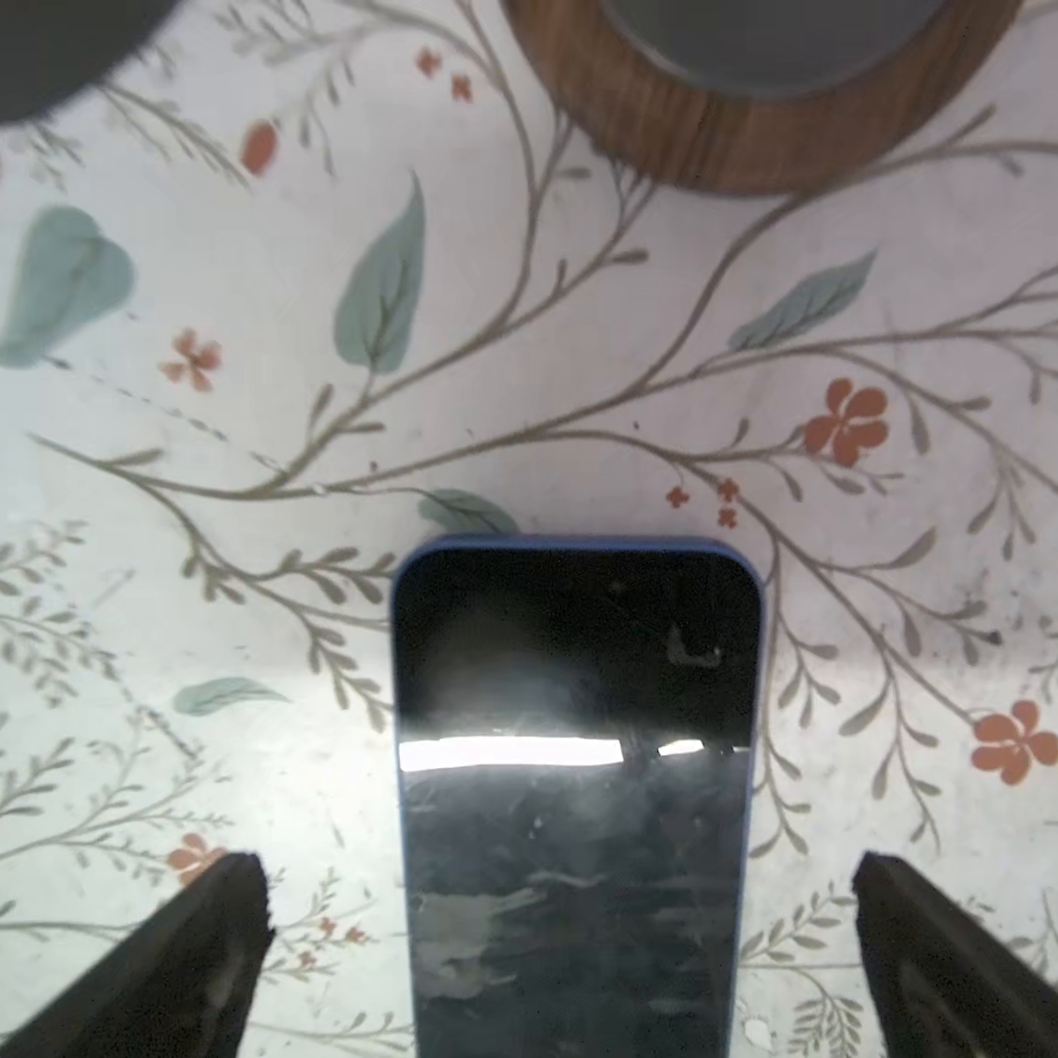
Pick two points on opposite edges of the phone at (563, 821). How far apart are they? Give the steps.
Actual span: about 7.2 cm
Opposite edges: (401, 821), (749, 821)
Apparent span = 749 - 401 = 348 px
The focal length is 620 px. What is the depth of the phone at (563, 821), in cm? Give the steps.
Distance from the camera = focal length * actual span / apparent span = 620 * 7.2 / 348 = 12.8 cm
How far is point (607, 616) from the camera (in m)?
0.118
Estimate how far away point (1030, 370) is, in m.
0.118
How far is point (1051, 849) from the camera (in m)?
0.139
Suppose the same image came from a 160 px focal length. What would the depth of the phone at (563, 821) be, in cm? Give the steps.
Distance from the camera = focal length * actual span / apparent span = 160 * 7.2 / 348 = 3.3 cm
